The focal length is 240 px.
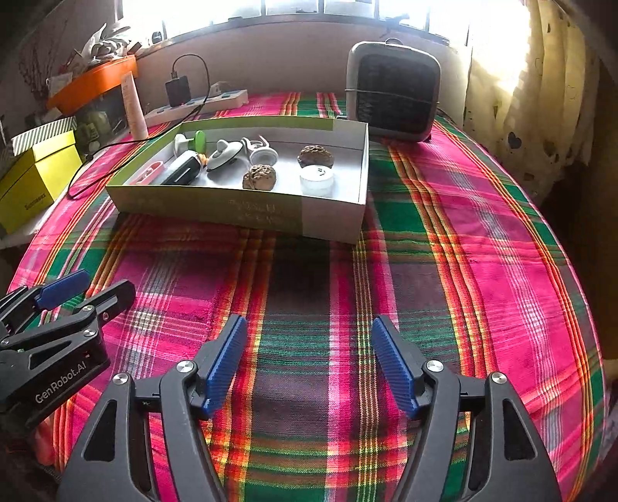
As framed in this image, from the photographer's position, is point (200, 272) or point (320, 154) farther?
point (320, 154)

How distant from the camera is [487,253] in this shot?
0.507 ft

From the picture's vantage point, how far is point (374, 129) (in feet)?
0.863

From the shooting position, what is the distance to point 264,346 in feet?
0.386

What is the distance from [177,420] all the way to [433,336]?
12.9 cm

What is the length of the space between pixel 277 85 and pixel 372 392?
63.8cm

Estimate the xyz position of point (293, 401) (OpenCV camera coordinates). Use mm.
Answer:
(-7, 69, 100)

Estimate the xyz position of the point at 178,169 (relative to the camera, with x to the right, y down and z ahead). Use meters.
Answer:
(-0.118, -0.083, 0.184)

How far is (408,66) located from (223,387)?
1.083 feet

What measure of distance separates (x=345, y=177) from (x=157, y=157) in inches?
8.77

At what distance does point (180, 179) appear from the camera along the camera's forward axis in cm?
18.8

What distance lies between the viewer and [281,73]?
17.88 inches

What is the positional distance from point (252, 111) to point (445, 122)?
1.294 ft

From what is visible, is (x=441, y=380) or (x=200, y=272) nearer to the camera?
(x=441, y=380)

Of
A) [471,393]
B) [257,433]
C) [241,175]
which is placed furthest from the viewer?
[241,175]

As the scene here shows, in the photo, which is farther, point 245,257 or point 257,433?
point 245,257

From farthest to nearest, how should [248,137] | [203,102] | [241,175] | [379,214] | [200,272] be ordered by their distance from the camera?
[203,102] → [248,137] → [241,175] → [379,214] → [200,272]

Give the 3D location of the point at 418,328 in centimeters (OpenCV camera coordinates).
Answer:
(6.4, 4.0, 12.2)

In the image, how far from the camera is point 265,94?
1.487 feet

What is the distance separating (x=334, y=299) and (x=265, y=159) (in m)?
0.144

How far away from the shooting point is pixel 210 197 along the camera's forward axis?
0.151m

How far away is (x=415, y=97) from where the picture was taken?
21.5 centimetres

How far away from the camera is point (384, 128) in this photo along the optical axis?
0.258m
